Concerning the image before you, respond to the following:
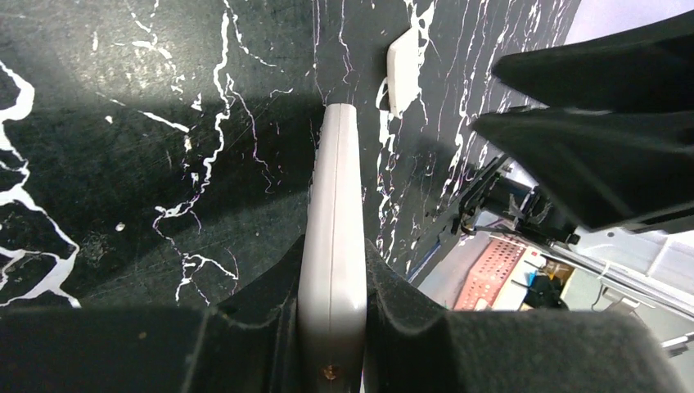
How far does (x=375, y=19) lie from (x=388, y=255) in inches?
9.15

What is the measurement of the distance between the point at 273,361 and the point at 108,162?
0.287ft

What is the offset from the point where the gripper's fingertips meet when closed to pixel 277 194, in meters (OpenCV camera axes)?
(-0.030, -0.021, 0.035)

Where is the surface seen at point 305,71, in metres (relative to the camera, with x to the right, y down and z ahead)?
(-0.016, -0.059, 0.162)

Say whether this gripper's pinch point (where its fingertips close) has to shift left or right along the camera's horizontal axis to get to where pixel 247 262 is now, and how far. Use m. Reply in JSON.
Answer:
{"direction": "left", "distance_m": 0.047}

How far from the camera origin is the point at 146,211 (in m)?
0.13

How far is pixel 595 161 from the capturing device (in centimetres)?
15.3

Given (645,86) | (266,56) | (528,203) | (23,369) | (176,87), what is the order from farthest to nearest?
1. (528,203)
2. (645,86)
3. (266,56)
4. (176,87)
5. (23,369)

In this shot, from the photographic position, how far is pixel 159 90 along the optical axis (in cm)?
11.5

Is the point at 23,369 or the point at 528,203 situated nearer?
the point at 23,369

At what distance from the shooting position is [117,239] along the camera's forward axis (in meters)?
0.13

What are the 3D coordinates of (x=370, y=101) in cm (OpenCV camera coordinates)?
(1.8, -5.9, 21.3)

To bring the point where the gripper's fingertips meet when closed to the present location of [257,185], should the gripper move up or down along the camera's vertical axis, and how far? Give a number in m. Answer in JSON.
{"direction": "up", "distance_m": 0.025}

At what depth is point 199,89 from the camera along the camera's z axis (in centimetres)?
12.6

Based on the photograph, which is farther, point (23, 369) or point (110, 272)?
point (110, 272)

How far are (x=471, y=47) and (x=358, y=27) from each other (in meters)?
0.16

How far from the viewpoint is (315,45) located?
16.0 cm

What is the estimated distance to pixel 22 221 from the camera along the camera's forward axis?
10.1cm

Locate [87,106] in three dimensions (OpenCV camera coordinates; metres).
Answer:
(-0.073, -0.027, 0.101)

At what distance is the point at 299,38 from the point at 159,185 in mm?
83

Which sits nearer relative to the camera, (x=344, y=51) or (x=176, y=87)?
(x=176, y=87)

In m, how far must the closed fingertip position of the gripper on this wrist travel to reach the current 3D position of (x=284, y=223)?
0.06

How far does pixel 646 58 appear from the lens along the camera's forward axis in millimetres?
157

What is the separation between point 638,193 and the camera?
0.500 ft

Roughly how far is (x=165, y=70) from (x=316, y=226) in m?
0.07

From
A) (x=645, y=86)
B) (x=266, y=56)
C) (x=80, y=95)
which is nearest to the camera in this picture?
(x=80, y=95)

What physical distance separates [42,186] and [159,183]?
0.04 m
